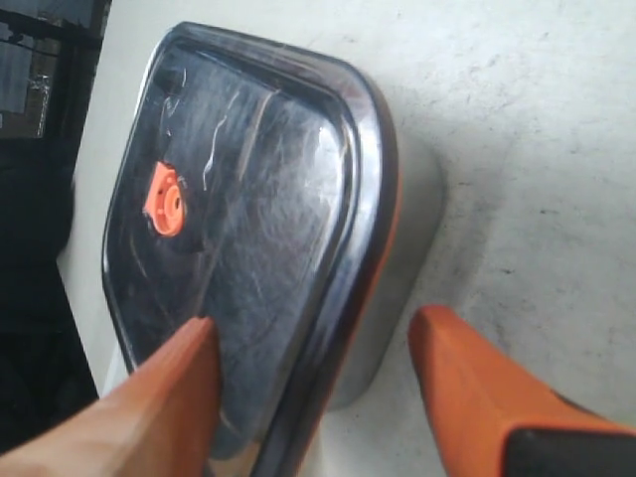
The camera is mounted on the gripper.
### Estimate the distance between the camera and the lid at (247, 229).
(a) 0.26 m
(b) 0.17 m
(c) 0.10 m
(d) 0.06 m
b

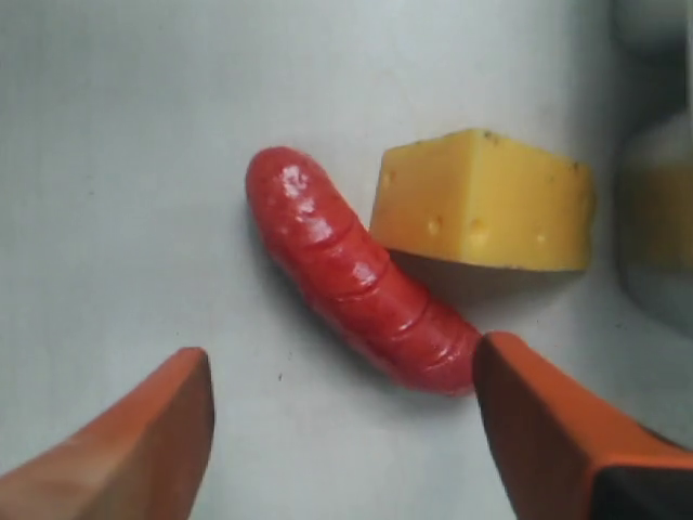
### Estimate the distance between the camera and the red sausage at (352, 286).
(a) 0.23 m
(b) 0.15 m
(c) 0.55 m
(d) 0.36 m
b

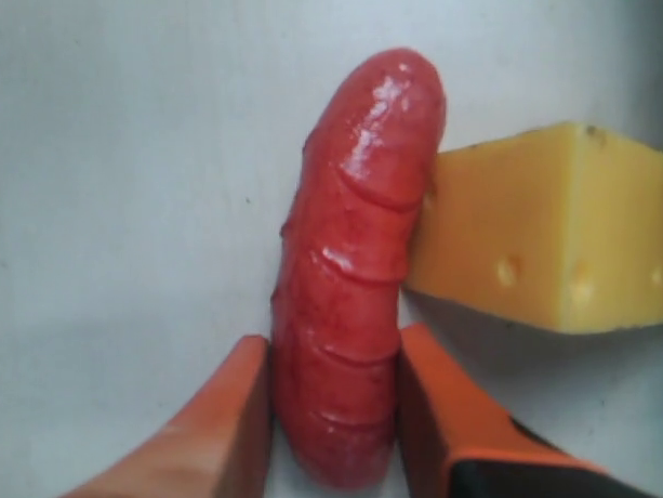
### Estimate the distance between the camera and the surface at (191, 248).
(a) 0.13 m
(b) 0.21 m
a

